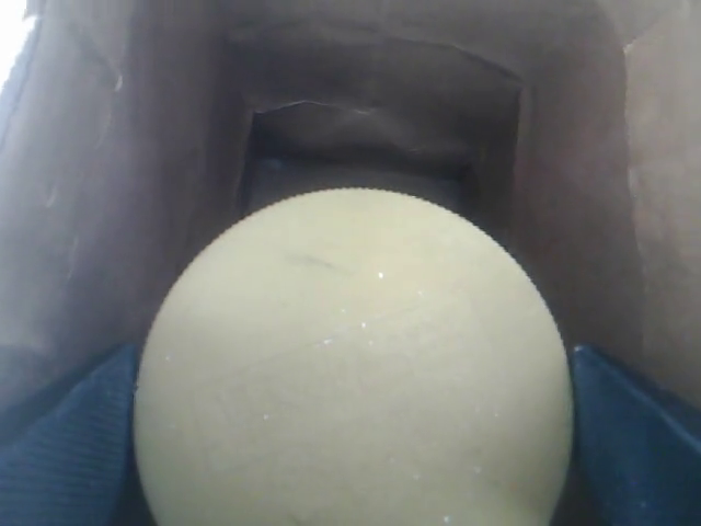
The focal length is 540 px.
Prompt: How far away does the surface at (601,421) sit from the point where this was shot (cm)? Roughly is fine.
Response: 10 centimetres

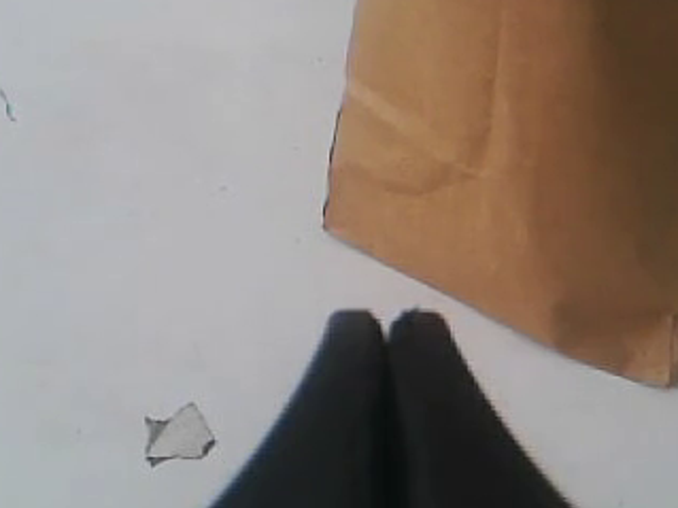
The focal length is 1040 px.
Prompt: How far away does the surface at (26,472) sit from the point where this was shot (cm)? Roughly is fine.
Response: 31 centimetres

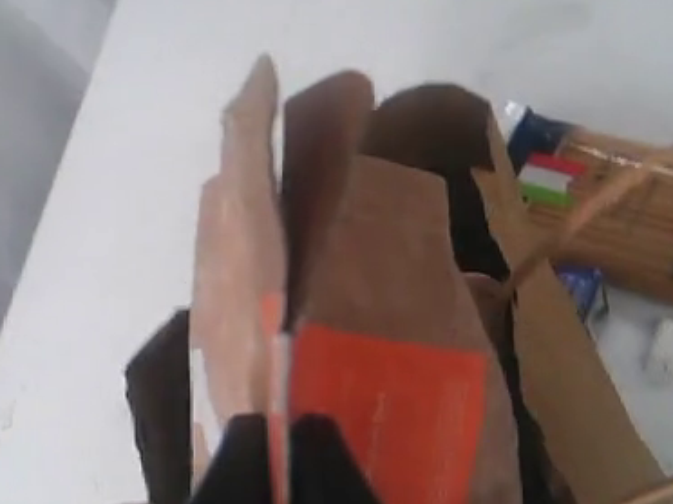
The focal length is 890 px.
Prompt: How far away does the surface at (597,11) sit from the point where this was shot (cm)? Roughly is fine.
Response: 61 centimetres

